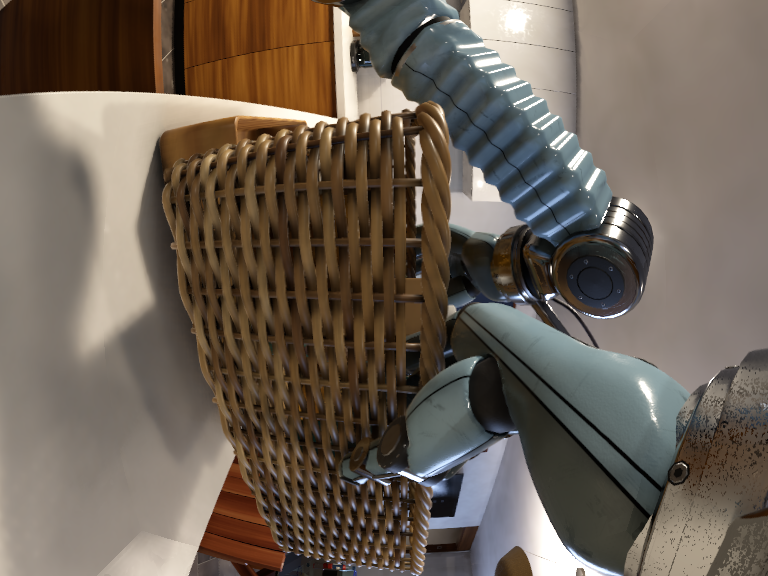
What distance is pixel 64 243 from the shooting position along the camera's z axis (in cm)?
18.0

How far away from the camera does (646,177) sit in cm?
119.0

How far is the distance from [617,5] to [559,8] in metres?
0.490

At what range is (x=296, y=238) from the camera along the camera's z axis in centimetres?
14.1

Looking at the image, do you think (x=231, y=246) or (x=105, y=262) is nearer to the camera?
(x=231, y=246)

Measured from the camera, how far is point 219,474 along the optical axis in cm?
38.4

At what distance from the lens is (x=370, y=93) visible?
2006 mm

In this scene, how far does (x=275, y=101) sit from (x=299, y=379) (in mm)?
1735

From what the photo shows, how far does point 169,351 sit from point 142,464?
0.118 metres

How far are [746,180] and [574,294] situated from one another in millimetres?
1109

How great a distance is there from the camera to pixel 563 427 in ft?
0.200

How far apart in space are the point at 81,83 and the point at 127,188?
26.1 cm

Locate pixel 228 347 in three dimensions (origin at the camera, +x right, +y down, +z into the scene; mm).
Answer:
(-78, 30, 167)

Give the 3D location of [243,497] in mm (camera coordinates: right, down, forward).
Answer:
(-293, 436, 620)

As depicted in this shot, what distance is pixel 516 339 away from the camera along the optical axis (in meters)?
0.100

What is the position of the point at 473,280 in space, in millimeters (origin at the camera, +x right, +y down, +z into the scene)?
(81, -7, 317)

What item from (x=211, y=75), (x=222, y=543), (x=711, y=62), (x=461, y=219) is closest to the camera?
(x=222, y=543)

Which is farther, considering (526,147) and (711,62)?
(711,62)

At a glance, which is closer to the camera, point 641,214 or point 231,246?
point 231,246

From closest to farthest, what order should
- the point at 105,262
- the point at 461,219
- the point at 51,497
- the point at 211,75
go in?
the point at 51,497 < the point at 105,262 < the point at 211,75 < the point at 461,219

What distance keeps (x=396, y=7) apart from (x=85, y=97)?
23.8 centimetres

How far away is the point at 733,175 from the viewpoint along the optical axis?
70.2 cm

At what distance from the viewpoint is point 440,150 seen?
11.9cm
